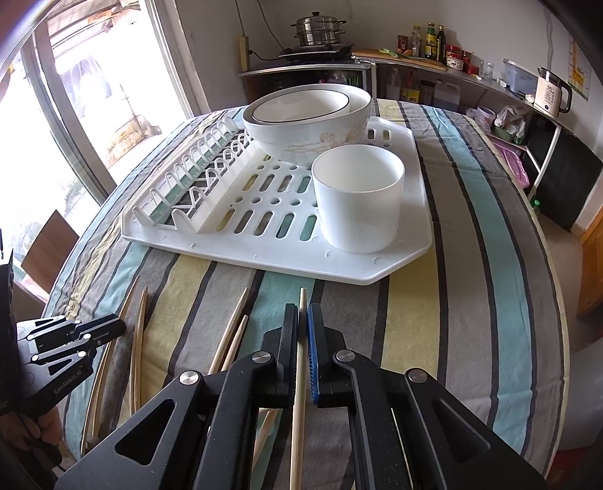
Quick one: depth of point [451, 221]?
19.9 cm from the camera.
Can you estimate how far the white cup at [356, 196] is from point [319, 429]?
It's about 15.3 cm.
Distance from camera to the white dish rack at [271, 249]: does it exceed 50 cm?
nope
At what distance from the camera does point [447, 282] appear?
Approximately 16.5 cm.
I'm trying to tell which is farther from the camera, point [236, 155] or the round table at [490, 302].
Point [236, 155] is further.
In three-dimensional space, how far apart are the white dish rack at [271, 249] and point [451, 221]?
Around 18.0 cm.
depth from camera for the white cup at [356, 196]
Roughly 13.5 cm from the viewpoint.
